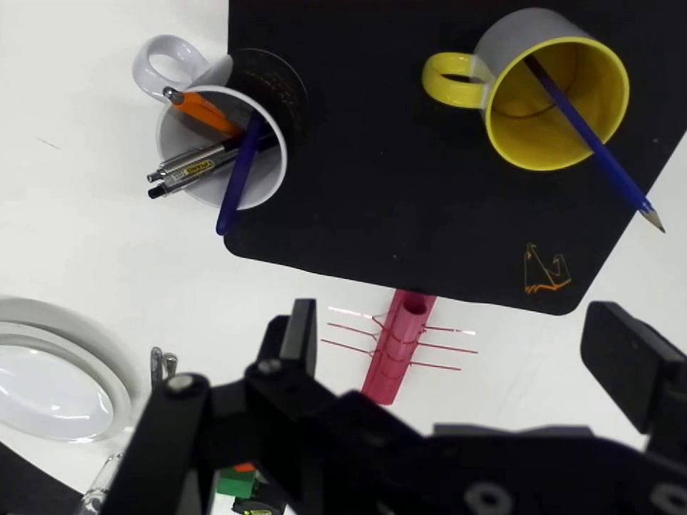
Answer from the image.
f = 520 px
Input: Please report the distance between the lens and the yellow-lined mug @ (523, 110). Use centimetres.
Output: about 38.7 centimetres
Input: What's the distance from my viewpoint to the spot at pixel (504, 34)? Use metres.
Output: about 0.339 metres
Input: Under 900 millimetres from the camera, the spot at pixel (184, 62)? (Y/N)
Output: Y
